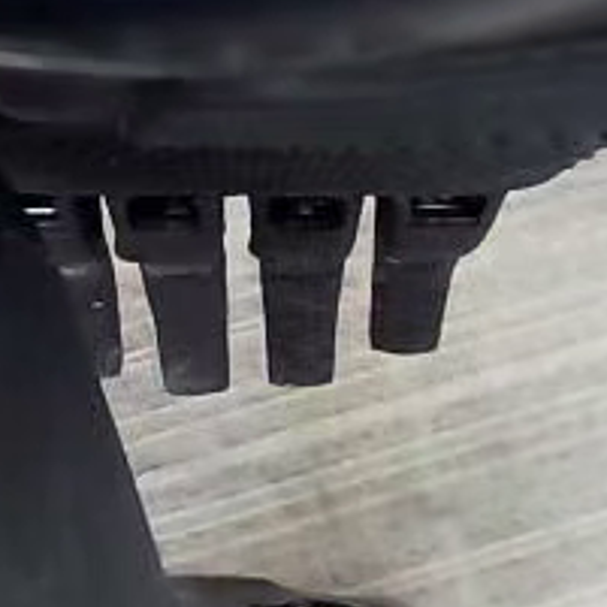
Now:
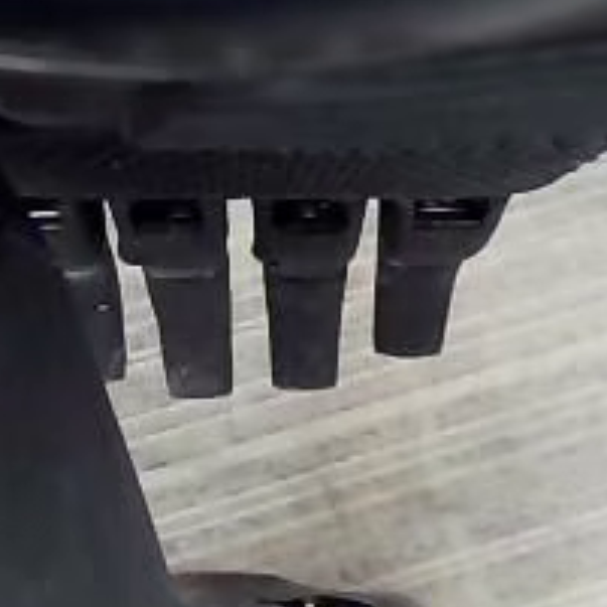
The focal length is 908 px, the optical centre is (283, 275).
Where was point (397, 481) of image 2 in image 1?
[390, 484]
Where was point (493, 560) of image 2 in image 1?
[486, 564]
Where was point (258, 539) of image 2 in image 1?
[250, 542]
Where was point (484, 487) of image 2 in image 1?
[478, 491]
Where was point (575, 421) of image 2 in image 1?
[569, 425]
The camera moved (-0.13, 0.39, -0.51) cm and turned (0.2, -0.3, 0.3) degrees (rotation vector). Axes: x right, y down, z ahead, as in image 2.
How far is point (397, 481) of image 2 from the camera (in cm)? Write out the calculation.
Match in image 1: (390, 484)
Lens distortion: small
Without the rotation = (390, 484) rotated by (-0.2, 0.3, -0.3) degrees = (396, 487)
Parallax in y = 487 - 481 = 6 px, too small to triangulate
Depth ≈ 64.4 cm
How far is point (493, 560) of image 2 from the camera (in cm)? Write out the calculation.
Match in image 1: (486, 564)
Lens distortion: small
Without the rotation = (486, 564) rotated by (-0.2, 0.3, -0.3) degrees = (493, 567)
Parallax in y = 567 - 560 = 7 px, too small to triangulate
Depth ≈ 63.0 cm
